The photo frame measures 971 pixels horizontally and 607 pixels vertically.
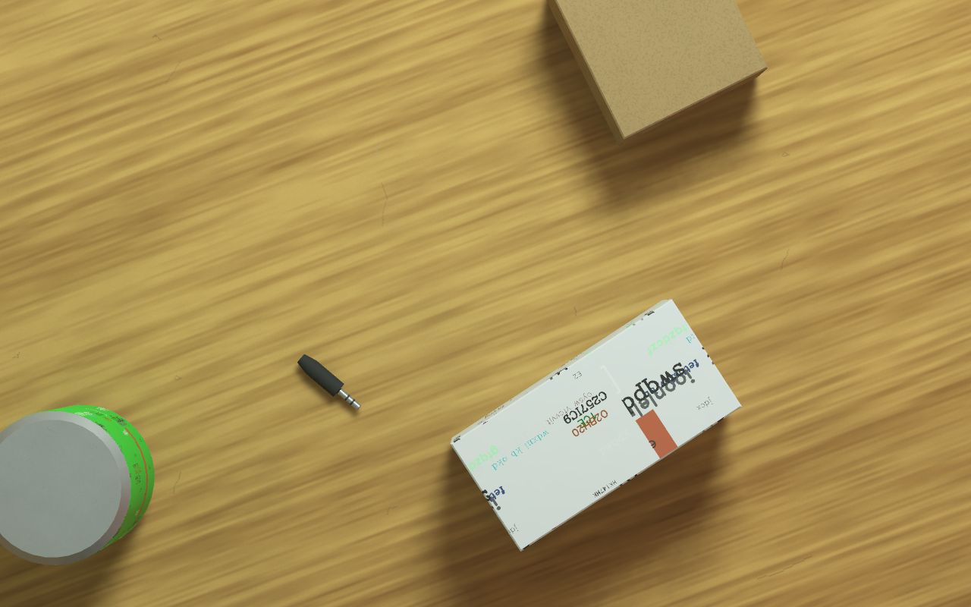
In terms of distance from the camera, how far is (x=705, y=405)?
1.449 metres

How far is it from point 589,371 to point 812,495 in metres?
0.156

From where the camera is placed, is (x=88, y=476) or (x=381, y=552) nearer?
(x=88, y=476)

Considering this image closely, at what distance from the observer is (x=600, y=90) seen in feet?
4.825

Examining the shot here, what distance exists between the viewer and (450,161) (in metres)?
1.529

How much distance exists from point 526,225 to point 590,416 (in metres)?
0.128

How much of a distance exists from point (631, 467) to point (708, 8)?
0.757 feet

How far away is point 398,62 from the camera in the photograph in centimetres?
152.9

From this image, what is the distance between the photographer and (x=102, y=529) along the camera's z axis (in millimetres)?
1418

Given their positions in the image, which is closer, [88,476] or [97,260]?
[88,476]

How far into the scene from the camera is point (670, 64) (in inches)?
57.89

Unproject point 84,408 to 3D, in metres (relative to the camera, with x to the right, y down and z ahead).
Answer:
(-0.201, 0.053, 1.482)

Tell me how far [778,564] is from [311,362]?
26.2 cm

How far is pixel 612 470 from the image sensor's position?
1448mm

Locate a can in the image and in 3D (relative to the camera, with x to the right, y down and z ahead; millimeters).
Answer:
(71, 483), at (-198, 86, 1418)

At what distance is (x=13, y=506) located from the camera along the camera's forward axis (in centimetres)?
141.8

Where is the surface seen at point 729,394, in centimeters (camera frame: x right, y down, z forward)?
(11.9, 4.4, 144.9)
